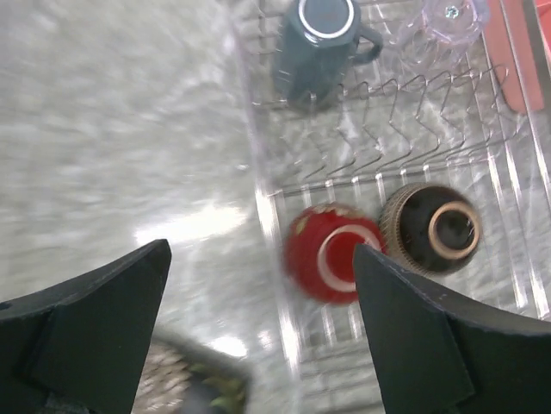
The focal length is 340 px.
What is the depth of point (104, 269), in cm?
10.7
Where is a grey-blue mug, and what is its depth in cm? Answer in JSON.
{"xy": [320, 30], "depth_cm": 28.4}
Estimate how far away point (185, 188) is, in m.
0.407
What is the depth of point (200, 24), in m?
0.425
